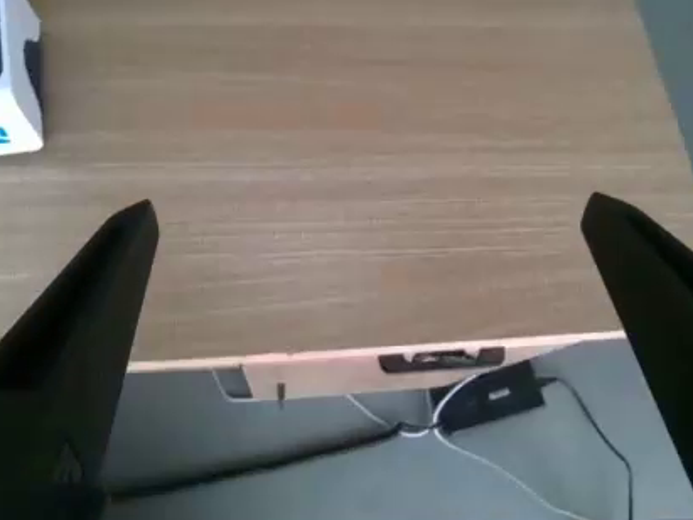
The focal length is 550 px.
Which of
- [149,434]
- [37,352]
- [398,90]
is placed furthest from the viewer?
[149,434]

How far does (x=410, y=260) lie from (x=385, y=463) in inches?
32.57

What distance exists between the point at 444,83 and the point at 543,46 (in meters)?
0.102

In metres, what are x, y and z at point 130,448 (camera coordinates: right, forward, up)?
(-0.372, 0.945, -0.323)

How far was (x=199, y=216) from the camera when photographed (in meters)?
0.370

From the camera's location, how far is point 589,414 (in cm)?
123.7

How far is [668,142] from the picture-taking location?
1.505 ft

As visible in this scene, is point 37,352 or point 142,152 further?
point 142,152

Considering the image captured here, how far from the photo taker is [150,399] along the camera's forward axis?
38.41 inches

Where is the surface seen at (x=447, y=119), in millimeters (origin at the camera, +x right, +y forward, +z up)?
(78, 429, 110)

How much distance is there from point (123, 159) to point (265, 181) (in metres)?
0.098

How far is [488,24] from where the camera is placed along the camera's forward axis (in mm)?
469

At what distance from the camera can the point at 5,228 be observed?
344mm

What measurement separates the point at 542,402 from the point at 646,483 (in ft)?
0.908

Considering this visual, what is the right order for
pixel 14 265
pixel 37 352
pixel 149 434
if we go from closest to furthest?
1. pixel 37 352
2. pixel 14 265
3. pixel 149 434

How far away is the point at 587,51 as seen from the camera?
47.6cm

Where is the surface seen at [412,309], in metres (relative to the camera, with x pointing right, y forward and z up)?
(0.043, 0.374, -0.033)

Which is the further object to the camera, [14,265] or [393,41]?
[393,41]

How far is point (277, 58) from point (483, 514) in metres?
0.993

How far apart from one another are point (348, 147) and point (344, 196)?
40mm

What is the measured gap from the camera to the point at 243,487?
984mm

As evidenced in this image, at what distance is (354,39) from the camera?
17.38 inches
